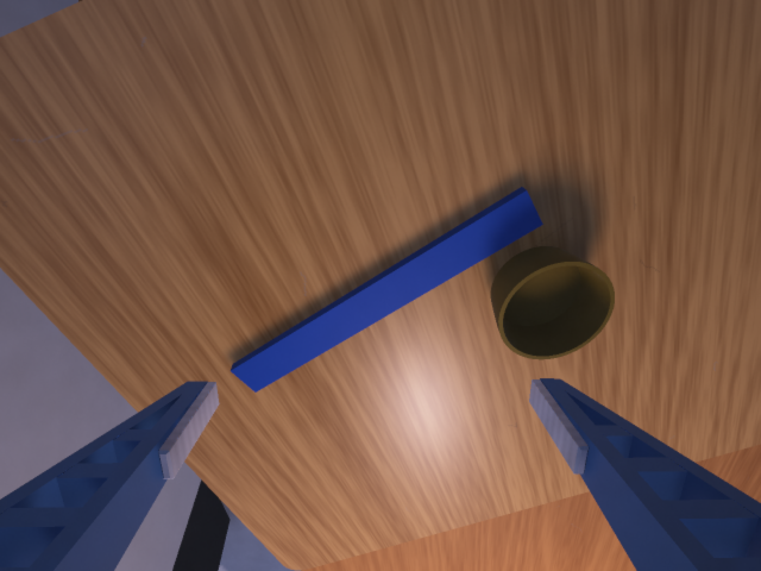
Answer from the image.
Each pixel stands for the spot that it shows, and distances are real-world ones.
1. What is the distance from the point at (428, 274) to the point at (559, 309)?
about 6.8 cm
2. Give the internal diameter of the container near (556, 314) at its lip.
about 4.5 cm
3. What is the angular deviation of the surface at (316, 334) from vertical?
about 90 deg
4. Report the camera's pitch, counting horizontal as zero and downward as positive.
about 59 deg
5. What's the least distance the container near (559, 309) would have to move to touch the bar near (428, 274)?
about 0.9 cm
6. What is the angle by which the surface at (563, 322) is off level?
about 79 deg
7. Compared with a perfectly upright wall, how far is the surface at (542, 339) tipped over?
about 9 deg
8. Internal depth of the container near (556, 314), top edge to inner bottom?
about 1.9 cm
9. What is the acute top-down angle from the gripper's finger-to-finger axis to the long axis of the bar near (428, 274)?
about 33 deg
